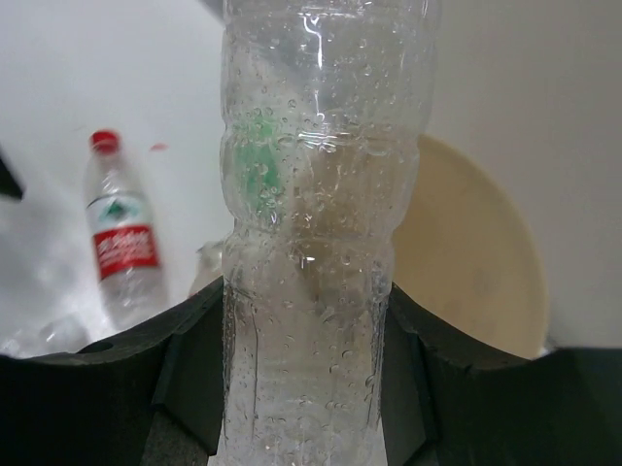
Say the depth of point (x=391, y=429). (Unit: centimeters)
The depth is 10 cm.
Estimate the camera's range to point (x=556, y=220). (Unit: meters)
Estimated at 0.53 m.
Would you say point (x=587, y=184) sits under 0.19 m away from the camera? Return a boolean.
false
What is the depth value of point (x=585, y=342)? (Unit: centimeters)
The depth is 61 cm.
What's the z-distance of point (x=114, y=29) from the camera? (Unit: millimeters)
Somewhere near 583 mm.
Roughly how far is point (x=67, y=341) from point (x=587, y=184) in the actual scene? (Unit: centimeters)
Around 63 cm, point to point.
